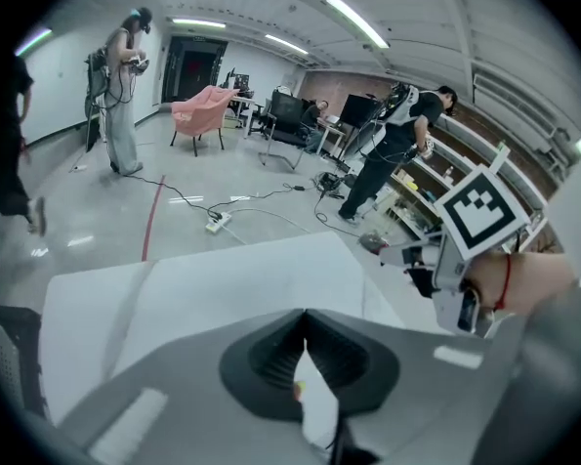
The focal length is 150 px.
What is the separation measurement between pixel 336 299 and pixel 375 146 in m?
1.194

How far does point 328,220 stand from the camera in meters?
1.449

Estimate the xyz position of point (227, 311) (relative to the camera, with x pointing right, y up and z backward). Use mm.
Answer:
(-138, -167, -282)

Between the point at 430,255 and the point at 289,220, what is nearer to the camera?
the point at 430,255

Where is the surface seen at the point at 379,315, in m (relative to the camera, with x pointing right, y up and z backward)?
(0.274, -0.259, -0.373)

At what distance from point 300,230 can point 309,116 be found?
9.948 ft

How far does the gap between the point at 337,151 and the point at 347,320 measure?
422.3 cm

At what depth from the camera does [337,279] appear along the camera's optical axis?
428 millimetres

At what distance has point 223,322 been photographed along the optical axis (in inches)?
10.34

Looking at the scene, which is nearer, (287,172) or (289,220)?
(289,220)

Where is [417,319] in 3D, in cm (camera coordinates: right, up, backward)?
(107.6, -75.3, -87.8)

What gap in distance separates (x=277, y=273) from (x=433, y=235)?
1.127 feet

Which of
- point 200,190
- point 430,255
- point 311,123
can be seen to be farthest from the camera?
point 311,123

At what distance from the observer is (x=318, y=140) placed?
10.550 feet

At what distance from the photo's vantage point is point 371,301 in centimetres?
40.4

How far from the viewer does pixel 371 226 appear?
5.536 feet

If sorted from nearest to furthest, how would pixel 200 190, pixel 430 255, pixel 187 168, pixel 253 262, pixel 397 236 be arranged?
pixel 430 255 → pixel 253 262 → pixel 200 190 → pixel 187 168 → pixel 397 236

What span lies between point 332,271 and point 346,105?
399.2 centimetres

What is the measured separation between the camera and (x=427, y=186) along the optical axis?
1927 millimetres

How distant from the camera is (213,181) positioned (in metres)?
1.310

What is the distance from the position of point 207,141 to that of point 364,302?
9.141ft

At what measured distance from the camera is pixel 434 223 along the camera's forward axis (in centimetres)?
193.5

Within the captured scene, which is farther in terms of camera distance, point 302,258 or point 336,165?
point 336,165
